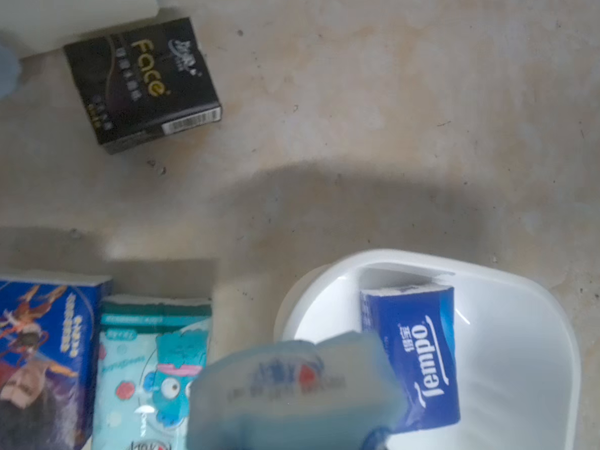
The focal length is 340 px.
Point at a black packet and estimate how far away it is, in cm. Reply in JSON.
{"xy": [141, 78], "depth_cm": 16.6}
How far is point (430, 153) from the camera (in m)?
0.23
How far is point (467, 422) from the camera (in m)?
0.23
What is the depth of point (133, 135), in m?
0.17
